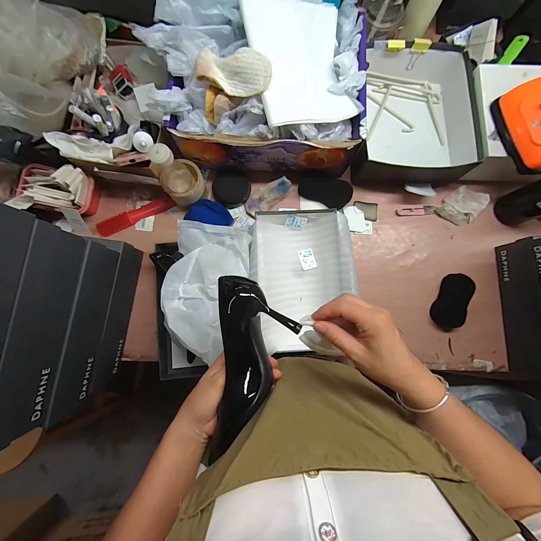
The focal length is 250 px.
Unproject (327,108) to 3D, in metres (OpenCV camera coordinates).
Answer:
(0.114, -0.324, 0.505)

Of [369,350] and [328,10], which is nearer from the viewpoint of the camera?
[369,350]

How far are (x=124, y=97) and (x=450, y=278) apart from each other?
88.8 cm

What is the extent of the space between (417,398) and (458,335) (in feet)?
1.375

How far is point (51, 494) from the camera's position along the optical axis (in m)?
1.111

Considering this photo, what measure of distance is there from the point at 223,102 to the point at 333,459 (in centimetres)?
56.8

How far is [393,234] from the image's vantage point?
24.58 inches

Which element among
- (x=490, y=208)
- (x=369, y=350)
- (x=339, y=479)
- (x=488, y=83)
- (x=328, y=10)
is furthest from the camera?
(x=490, y=208)

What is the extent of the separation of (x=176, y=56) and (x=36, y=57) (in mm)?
267

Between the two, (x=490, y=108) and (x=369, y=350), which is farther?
(x=490, y=108)

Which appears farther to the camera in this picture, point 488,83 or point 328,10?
point 488,83

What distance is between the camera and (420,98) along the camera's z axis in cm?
65.9

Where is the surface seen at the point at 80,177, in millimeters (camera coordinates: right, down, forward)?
(-419, -206, 556)

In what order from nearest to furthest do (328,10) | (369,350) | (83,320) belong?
(369,350) → (83,320) → (328,10)

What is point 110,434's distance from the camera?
119.1 centimetres

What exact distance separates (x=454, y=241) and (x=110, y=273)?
2.585 ft

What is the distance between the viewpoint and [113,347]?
0.544 m

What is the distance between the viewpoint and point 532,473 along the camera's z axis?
0.270m

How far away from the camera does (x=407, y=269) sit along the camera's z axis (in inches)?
24.27

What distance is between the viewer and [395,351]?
0.264m

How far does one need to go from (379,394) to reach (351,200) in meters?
0.460

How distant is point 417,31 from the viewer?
58.3 cm

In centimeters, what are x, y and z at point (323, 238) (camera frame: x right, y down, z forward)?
(11.8, -7.2, 56.6)
